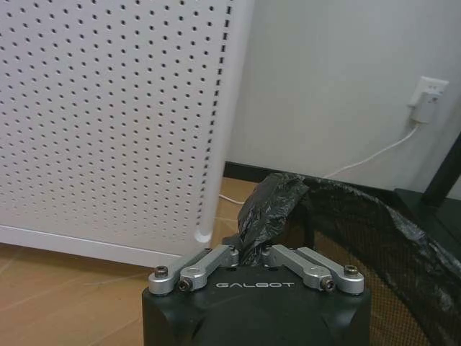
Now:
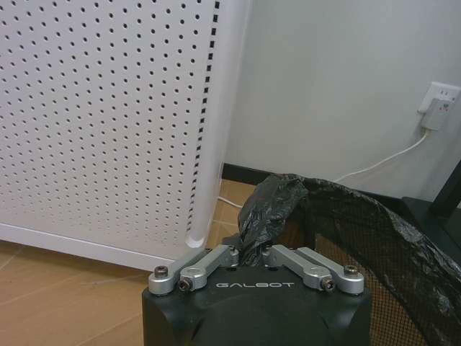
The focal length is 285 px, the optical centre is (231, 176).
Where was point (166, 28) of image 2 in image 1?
[179, 20]
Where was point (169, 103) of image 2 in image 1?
[181, 96]
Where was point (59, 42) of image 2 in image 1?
[67, 34]
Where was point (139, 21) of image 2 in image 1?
[152, 12]
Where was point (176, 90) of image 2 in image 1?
[189, 83]
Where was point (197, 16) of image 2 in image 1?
[211, 8]
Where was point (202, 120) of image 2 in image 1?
[213, 113]
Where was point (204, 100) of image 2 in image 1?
[216, 92]
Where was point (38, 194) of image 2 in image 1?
[41, 194]
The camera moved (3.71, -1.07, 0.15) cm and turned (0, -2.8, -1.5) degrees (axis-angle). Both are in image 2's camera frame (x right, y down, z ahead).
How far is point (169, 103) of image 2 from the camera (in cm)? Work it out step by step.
Match in image 1: (181, 96)
Lens distortion: small
With the camera's turn undone = (181, 96) rotated by (0, 2.8, 1.5) degrees = (197, 95)
Shift in x = 197 - 169 = 28 px
Pixels from centre = 197 - 231 = -34 px
Depth = (focal length × move right - pixels from centre × move ahead) / shift = (285 × 3.71 - (-34) × 0.15) / 28 = (1057.35 - (-5.1)) / 28 = 1062.45 / 28 = 37.9 cm
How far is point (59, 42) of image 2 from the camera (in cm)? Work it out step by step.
Match in image 1: (67, 34)
Lens distortion: small
With the camera's turn undone = (67, 34) rotated by (0, 2.8, 1.5) degrees = (89, 34)
Shift in x = 89 - 59 = 30 px
Pixels from centre = 89 - 231 = -142 px
Depth = (focal length × move right - pixels from centre × move ahead) / shift = (285 × 3.71 - (-142) × 0.15) / 30 = (1057.35 - (-21.3)) / 30 = 1078.65 / 30 = 36.0 cm
